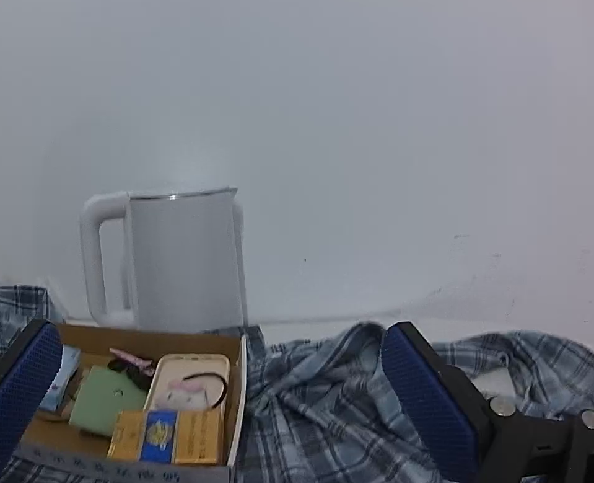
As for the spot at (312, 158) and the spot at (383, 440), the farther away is the spot at (312, 158).
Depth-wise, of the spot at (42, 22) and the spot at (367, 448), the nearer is the spot at (367, 448).
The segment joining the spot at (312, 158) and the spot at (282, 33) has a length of 18.1 centimetres.
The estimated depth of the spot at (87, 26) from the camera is 44.1 centimetres.
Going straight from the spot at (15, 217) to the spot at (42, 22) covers 33.1 centimetres.
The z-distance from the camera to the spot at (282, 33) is 47.4 centimetres.
